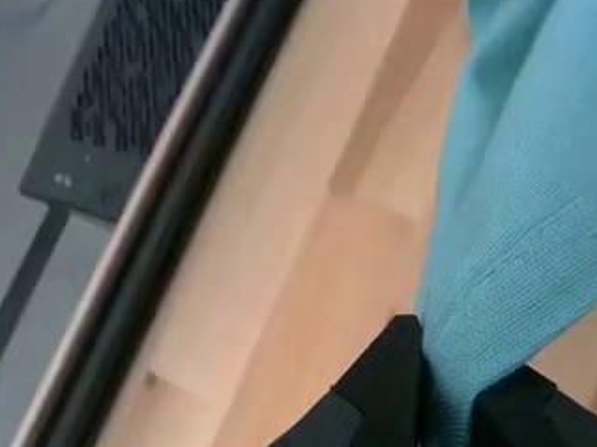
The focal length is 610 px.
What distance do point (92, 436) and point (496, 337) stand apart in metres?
0.234

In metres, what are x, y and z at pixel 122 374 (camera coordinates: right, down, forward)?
(-0.077, 0.067, 0.276)

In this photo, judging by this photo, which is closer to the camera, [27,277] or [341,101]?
[341,101]

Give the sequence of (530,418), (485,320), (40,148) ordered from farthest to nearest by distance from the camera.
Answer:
(40,148), (485,320), (530,418)

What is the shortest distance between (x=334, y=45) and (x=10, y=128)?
58.77 inches

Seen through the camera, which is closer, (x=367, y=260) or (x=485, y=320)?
(x=485, y=320)

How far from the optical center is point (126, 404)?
275 millimetres

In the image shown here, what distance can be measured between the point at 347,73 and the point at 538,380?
0.724 feet

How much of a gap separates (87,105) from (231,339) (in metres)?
0.466

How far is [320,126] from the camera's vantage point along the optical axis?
274 millimetres

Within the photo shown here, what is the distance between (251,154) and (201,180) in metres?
0.026

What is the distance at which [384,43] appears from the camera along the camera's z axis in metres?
0.273

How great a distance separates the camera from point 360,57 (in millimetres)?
276

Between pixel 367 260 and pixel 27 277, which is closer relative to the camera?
pixel 367 260

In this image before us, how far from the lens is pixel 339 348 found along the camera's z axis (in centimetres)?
24.1

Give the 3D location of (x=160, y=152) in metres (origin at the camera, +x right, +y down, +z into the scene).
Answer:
(-0.062, -0.032, 0.285)

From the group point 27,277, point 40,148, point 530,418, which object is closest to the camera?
point 530,418

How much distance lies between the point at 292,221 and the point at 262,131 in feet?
0.157

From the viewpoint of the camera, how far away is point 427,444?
88 millimetres

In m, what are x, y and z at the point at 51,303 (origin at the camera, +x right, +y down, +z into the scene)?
(-0.533, 0.177, 1.385)

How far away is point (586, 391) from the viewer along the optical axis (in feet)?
0.652

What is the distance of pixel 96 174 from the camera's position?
62.2 cm

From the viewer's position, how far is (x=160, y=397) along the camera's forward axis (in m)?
0.269
